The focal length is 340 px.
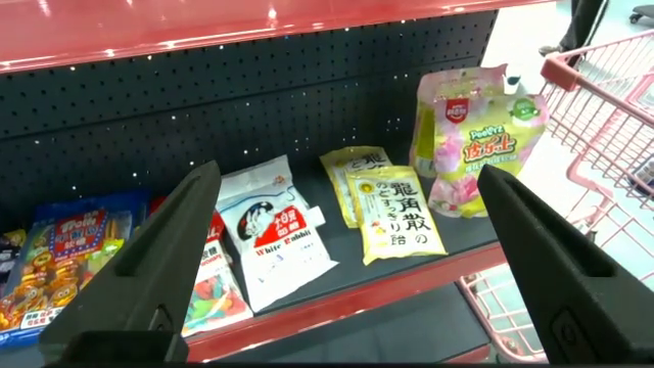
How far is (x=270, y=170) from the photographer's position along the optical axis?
0.581 metres

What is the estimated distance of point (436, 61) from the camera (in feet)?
2.071

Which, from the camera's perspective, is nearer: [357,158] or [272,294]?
[272,294]

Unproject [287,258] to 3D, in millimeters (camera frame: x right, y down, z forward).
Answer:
(-58, 101, 499)

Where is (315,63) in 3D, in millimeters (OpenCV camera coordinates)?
(-19, -211, 561)

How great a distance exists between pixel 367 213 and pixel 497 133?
0.232 metres

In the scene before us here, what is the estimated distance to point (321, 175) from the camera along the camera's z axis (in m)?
0.655

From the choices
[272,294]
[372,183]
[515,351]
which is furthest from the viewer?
[515,351]

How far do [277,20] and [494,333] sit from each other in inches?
35.13

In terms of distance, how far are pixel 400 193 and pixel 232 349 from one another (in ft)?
1.180

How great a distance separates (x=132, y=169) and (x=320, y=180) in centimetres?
33.1

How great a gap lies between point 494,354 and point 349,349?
0.363 metres

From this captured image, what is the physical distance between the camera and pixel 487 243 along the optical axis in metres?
0.547

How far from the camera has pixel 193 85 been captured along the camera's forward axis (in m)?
0.521

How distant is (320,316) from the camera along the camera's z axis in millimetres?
494

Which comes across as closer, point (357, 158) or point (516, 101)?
point (516, 101)

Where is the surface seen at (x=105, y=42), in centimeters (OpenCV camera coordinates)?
(-11.6, -7.7, 17.4)

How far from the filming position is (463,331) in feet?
2.769

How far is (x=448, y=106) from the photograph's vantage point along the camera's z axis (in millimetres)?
496

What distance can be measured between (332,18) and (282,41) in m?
0.356

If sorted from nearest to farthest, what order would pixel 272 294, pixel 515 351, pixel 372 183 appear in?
pixel 272 294 < pixel 372 183 < pixel 515 351

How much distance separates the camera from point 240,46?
50.7 cm
